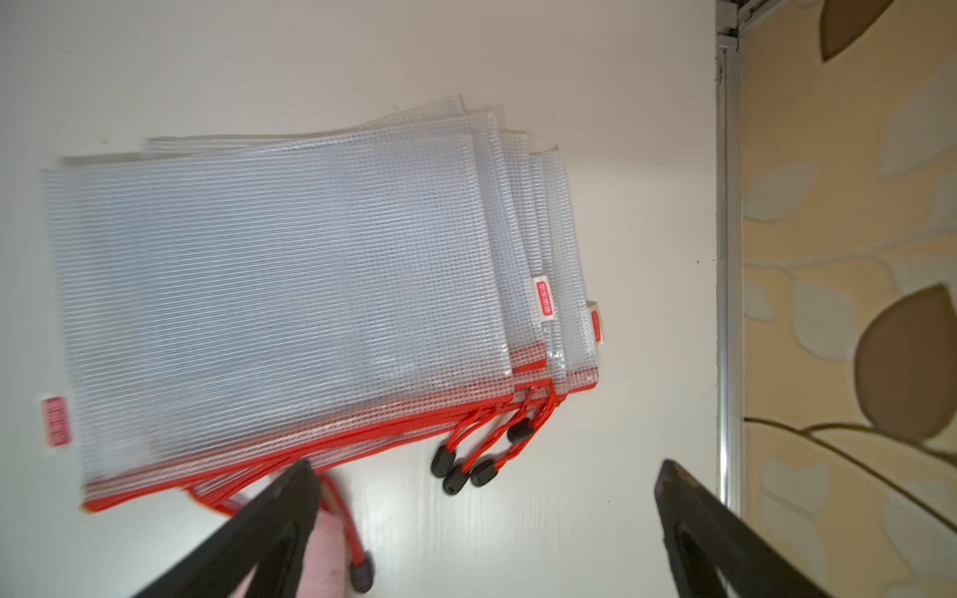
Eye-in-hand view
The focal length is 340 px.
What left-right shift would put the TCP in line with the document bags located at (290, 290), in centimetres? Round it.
left: 12 centimetres

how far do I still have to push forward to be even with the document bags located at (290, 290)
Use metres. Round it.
0.13 metres

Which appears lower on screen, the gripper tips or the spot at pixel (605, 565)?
the spot at pixel (605, 565)

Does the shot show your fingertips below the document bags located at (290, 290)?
yes

